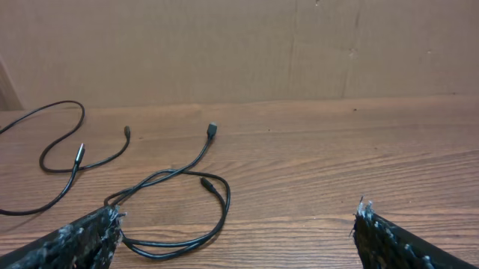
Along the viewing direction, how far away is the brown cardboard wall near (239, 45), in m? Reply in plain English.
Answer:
The depth of the brown cardboard wall near (239, 45) is 0.558 m.
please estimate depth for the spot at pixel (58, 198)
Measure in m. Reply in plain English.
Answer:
From the viewpoint of this photo, the spot at pixel (58, 198) is 0.335 m away.
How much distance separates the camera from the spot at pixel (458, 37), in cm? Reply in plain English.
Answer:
The spot at pixel (458, 37) lies at roughly 57.7 cm from the camera.
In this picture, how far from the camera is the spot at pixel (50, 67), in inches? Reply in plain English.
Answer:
The spot at pixel (50, 67) lies at roughly 21.9 in from the camera.
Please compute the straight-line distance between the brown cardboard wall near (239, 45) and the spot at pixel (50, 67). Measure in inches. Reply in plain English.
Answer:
Taking depth into account, the brown cardboard wall near (239, 45) and the spot at pixel (50, 67) are 17.4 in apart.
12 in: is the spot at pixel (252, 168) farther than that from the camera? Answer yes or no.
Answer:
Yes
